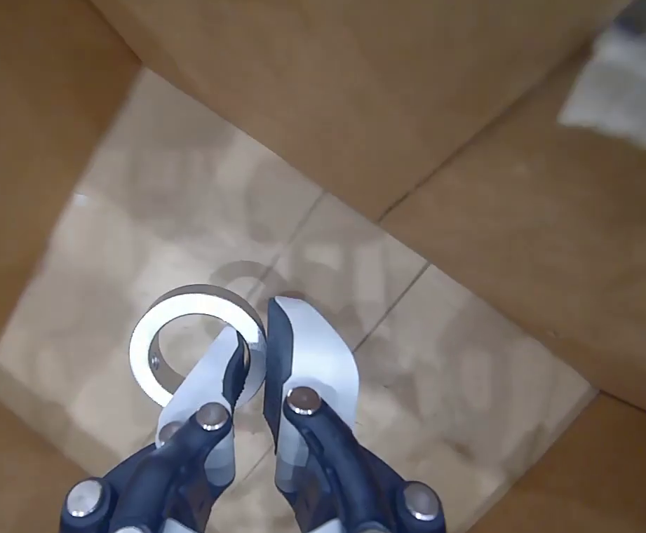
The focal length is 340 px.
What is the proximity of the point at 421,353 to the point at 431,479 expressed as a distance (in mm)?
67

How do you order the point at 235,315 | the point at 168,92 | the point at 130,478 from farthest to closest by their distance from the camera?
1. the point at 168,92
2. the point at 235,315
3. the point at 130,478

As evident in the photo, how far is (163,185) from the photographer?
181mm

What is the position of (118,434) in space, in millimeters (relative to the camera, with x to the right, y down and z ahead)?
(-121, 101, 180)

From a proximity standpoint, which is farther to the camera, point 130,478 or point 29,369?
point 29,369

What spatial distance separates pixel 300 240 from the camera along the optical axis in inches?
7.12

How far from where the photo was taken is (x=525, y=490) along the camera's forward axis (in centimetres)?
16.9

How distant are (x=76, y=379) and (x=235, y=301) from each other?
0.475ft

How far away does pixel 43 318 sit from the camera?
179 mm

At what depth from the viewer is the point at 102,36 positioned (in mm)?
140

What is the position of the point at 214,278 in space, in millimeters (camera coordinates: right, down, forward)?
(-59, 8, 181)

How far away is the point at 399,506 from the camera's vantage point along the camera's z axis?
0.07 meters

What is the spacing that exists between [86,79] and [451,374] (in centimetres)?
22.3

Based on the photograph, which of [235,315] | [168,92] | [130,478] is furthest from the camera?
[168,92]

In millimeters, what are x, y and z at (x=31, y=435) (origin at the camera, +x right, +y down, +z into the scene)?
(-181, 105, 177)

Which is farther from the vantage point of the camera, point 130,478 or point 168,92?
point 168,92

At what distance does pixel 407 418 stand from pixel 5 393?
242mm

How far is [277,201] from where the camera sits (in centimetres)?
18.1

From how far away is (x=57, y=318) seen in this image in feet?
0.59

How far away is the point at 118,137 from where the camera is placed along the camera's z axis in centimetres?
18.0

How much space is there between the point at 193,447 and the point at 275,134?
0.13 meters

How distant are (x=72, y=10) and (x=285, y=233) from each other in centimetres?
12.6
